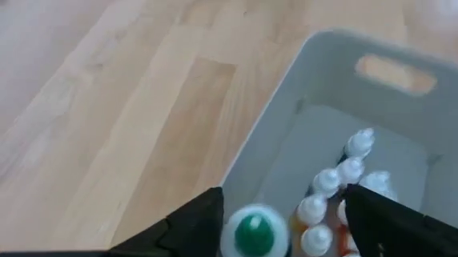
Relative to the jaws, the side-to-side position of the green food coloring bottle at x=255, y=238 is 11 mm to the left.
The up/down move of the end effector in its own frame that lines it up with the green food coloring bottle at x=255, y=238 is 12 mm down.
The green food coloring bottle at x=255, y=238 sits 100 mm from the camera.
